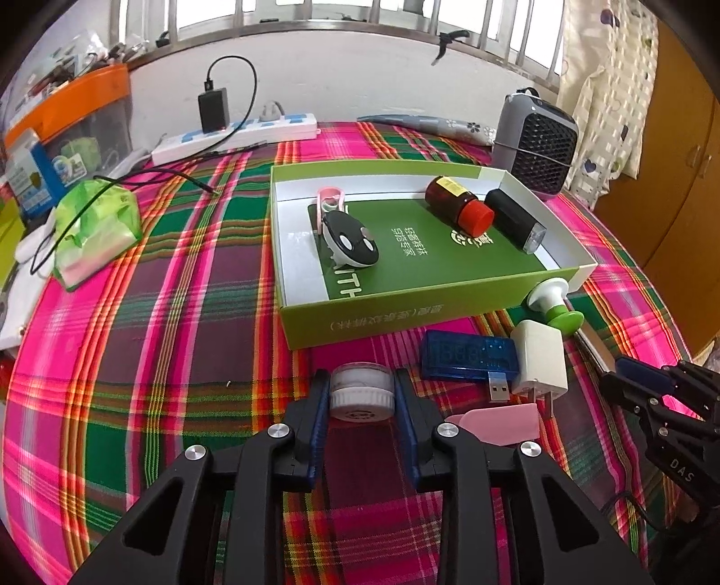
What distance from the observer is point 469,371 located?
0.12 meters

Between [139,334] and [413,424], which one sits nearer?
[413,424]

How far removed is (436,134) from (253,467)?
0.52 metres

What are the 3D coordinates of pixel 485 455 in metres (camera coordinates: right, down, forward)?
(0.036, 0.043, 0.064)

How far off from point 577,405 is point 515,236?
0.15 m

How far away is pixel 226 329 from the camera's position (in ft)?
0.46

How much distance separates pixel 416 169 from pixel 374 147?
145 mm

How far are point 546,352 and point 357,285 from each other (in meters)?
0.12

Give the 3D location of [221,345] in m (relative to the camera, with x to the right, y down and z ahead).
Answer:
(-0.074, 0.021, 0.135)

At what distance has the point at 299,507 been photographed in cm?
9.1

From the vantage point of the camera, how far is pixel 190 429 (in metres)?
0.10

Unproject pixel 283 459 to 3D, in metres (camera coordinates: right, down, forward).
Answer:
(-0.021, 0.044, 0.069)

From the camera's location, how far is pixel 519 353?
0.425ft

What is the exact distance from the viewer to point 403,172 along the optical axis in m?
0.23

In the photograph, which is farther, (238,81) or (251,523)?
(238,81)

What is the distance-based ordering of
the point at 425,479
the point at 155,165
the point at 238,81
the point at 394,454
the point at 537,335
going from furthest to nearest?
1. the point at 238,81
2. the point at 155,165
3. the point at 537,335
4. the point at 394,454
5. the point at 425,479

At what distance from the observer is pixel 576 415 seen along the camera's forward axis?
12.0 centimetres

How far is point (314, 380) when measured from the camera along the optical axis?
0.347ft

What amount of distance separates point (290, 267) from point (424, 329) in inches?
3.57

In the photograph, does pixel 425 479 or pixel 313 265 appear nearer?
pixel 425 479

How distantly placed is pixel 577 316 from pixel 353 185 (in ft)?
0.66

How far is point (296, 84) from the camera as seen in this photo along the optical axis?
1.397 ft

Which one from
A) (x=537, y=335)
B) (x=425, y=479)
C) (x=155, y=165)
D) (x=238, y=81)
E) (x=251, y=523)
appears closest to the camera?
(x=251, y=523)
